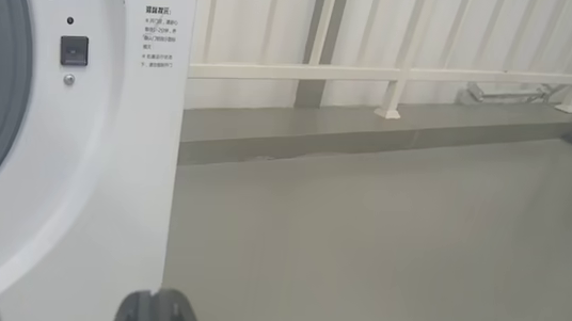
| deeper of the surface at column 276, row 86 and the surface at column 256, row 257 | the surface at column 276, row 86 |
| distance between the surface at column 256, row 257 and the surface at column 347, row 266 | 0.6 ft |
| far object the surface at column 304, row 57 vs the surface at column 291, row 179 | the surface at column 304, row 57 |
